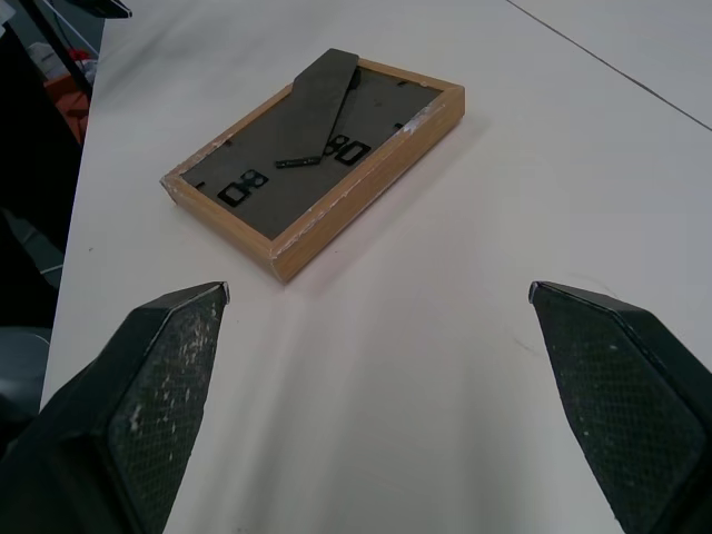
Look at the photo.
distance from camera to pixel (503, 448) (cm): 14.4
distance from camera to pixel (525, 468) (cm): 13.8
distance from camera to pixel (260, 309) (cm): 20.3
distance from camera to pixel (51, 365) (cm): 21.2
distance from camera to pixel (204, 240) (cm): 24.4
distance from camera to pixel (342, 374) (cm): 17.4
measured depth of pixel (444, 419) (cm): 15.4
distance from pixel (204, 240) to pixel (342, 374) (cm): 11.9
